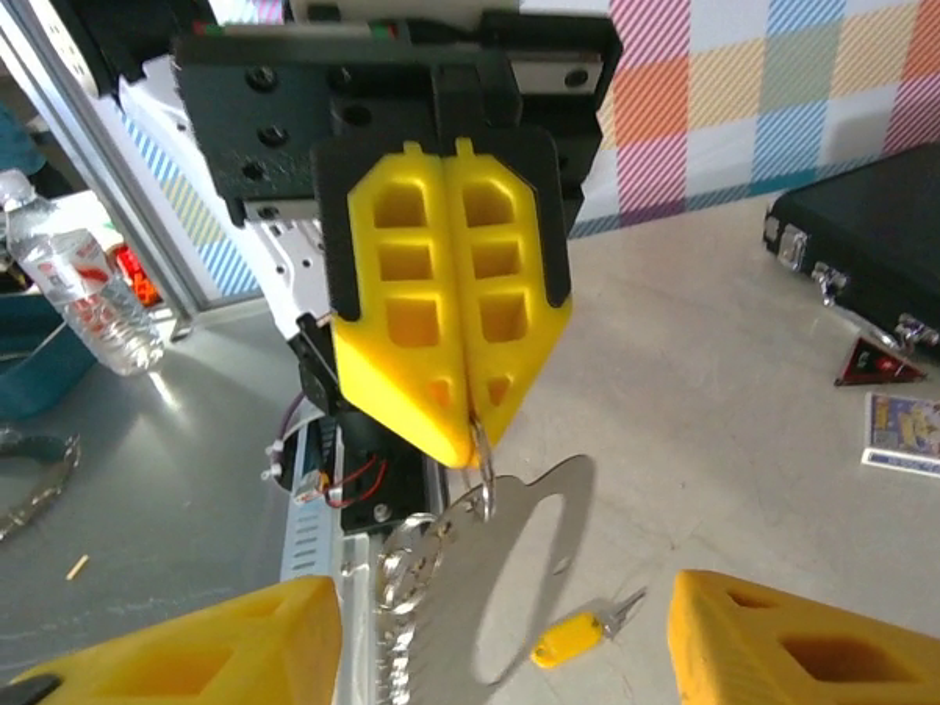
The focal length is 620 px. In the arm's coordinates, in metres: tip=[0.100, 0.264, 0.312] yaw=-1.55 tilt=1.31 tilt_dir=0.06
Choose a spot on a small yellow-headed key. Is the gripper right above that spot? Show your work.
Small yellow-headed key: pixel (582, 632)
Spot straight below the gripper: below the picture
Error right in the picture ≈ 0.011 m
Error up in the picture ≈ 0.139 m
Picture right, in the arm's axes = (cos(yaw), sin(yaw)) = (cos(-1.55), sin(-1.55)) = (0.021, -1.000)
Picture up, in the arm's axes = (-sin(yaw), cos(yaw)) = (1.000, 0.021)
Move = error right × picture right + error up × picture up = 0.011 × (0.021, -1.000) + 0.139 × (1.000, 0.021) = (0.139, -0.008) m
Goal = tip + move = (0.100, 0.264) + (0.139, -0.008) = (0.239, 0.256) m
Length of the move = √(0.139² + (-0.008)²) = 0.139 m
Lined up (within 0.02 m)? 0.139 ≥ 0.02, so no
